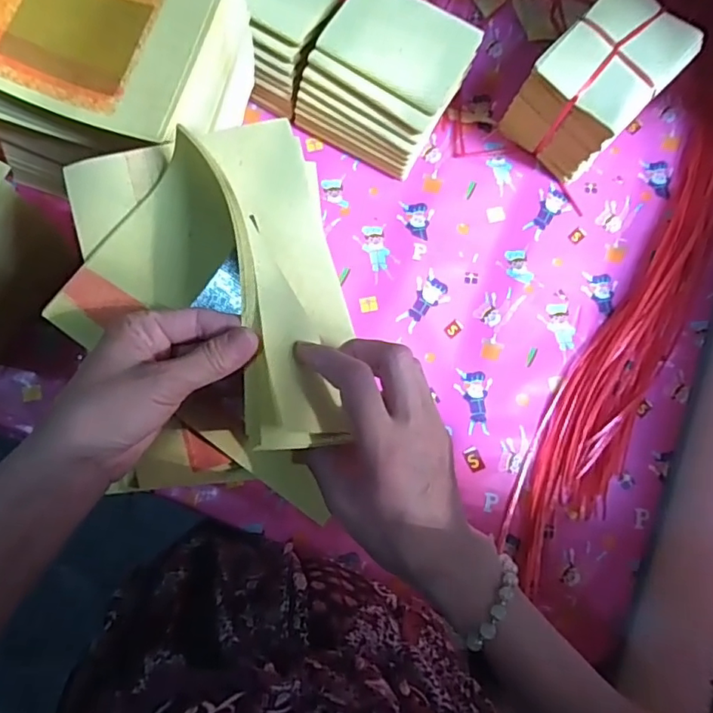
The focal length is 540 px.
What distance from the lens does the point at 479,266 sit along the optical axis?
681 mm

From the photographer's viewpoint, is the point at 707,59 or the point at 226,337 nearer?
the point at 226,337

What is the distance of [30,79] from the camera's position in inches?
17.56

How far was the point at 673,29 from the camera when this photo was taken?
0.601 metres

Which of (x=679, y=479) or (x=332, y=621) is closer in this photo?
(x=332, y=621)

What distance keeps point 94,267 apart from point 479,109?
0.558m

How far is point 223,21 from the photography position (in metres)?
0.460

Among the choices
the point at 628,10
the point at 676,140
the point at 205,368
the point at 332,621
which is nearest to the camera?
the point at 205,368

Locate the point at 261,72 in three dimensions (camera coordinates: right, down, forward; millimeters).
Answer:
(-111, -334, 632)

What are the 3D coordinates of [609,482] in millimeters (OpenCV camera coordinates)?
(295, 146, 634)

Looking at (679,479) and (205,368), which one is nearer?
(205,368)

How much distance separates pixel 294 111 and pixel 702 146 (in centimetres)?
52.7

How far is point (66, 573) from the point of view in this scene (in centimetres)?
131.2

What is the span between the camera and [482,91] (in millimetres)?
726

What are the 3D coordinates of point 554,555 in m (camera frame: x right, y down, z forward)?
(0.226, 0.228, 0.626)

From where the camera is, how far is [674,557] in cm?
59.4

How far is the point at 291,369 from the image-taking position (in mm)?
304

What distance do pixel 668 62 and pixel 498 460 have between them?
1.584 feet

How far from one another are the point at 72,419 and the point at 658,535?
63.1 centimetres

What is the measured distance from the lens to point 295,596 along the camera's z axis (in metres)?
0.430

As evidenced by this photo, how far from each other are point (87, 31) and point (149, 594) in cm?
48.7

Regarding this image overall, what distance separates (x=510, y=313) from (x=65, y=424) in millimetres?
537

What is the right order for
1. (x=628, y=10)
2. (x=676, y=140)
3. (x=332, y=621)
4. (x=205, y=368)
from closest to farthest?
1. (x=205, y=368)
2. (x=332, y=621)
3. (x=628, y=10)
4. (x=676, y=140)
